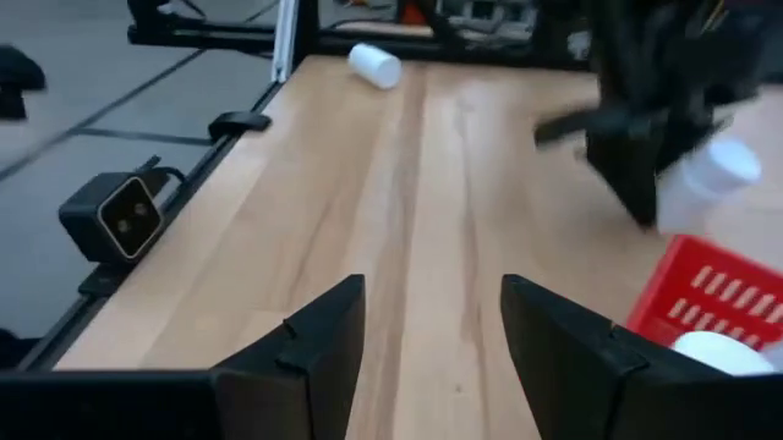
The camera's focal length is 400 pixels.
how far do I still have to push forward to be even with the red basket at (713, 292)
Answer in cm. Roughly is fine. Digits only.
Answer: 10
if the hand moves 4 cm straight ahead, does it still fall short of the round white cap at (707, 347)
Answer: nope
So if I just push forward from here, do I pass within 5 cm of the round white cap at (707, 347)?
Answer: nope
left or right of the jaws: the red basket at (713, 292)
Answer: right
